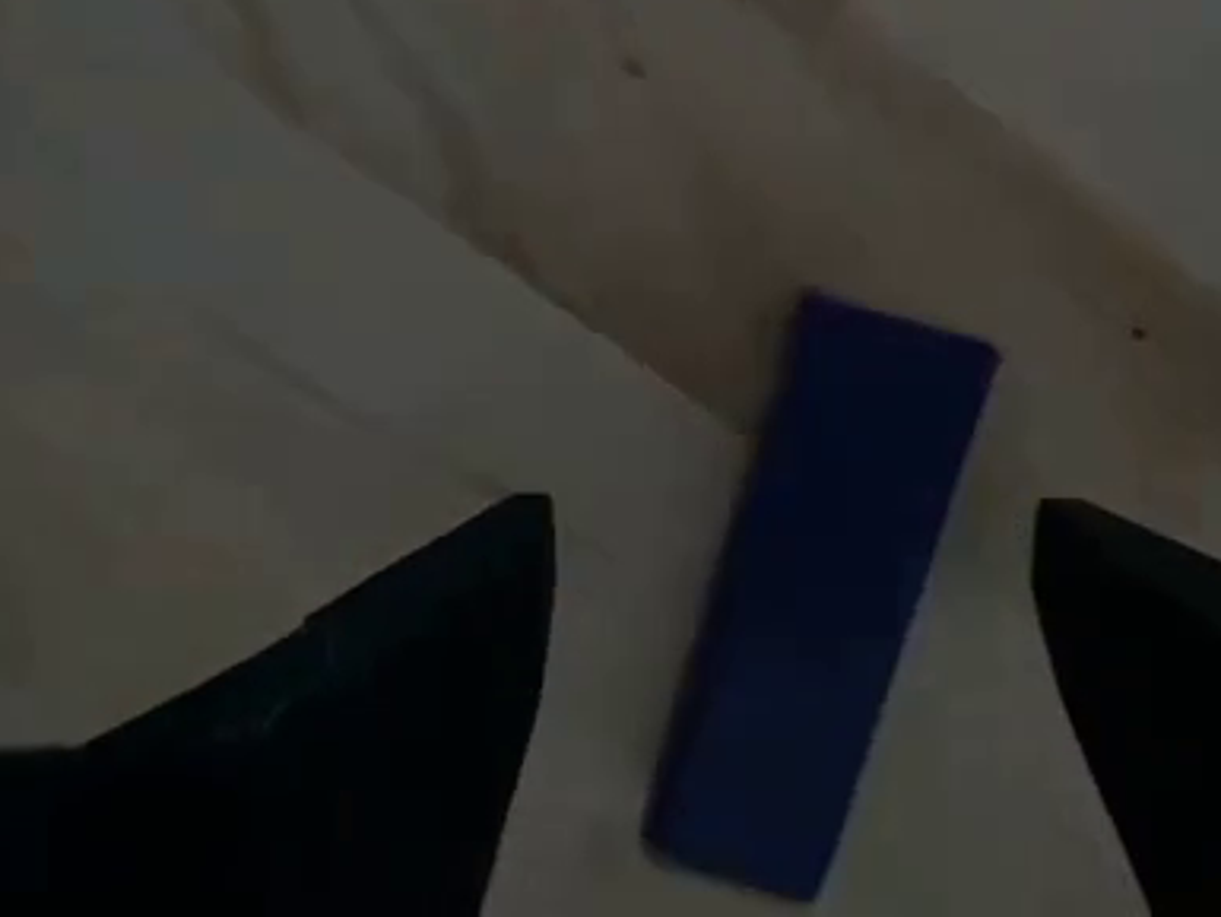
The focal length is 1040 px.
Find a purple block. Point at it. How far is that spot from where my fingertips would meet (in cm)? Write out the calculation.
Where the fingertips would meet: pixel (803, 526), depth ≈ 10.9 cm
Purple block: pixel (826, 582), depth ≈ 13.6 cm
Forward = object depth - fingertip depth = 13.6 - 10.9 = 2.7 cm
Right of the fingertips ≈ 0.6 cm
Down from the fingertips ≈ 1.2 cm
Straight-line distance = √(forward² + right² + down²) = √(2.7² + 0.6² + 1.2²) = 3.0 cm
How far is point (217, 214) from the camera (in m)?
0.142
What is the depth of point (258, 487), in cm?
14.7
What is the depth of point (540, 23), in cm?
13.5
